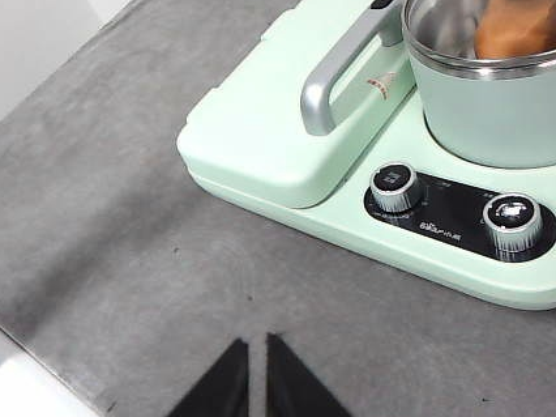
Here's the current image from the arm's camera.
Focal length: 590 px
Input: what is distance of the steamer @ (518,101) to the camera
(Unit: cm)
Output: Approximately 37 cm.
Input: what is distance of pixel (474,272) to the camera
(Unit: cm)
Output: Approximately 38 cm.
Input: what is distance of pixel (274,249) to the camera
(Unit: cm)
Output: Approximately 52 cm.
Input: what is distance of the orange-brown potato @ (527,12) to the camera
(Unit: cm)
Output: Approximately 38 cm.
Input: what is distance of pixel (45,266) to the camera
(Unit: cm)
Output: Approximately 62 cm.
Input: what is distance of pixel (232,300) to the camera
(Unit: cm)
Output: Approximately 50 cm.
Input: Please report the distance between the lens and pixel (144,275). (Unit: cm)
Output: Approximately 56 cm.
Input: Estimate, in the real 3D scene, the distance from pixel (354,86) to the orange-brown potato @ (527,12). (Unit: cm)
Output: Approximately 13 cm.
